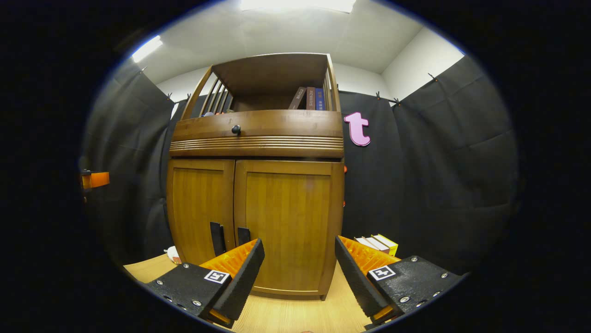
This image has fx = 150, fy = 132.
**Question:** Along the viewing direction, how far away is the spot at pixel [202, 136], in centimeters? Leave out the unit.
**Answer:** 39.5

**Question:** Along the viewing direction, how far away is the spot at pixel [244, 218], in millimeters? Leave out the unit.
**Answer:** 375

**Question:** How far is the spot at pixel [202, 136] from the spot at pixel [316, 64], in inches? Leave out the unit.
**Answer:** 26.8

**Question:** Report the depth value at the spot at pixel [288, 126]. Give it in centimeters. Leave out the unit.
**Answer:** 39.6

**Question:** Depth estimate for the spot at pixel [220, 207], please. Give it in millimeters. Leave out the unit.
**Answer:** 382

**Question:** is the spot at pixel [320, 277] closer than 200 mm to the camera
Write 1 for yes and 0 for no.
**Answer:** 0

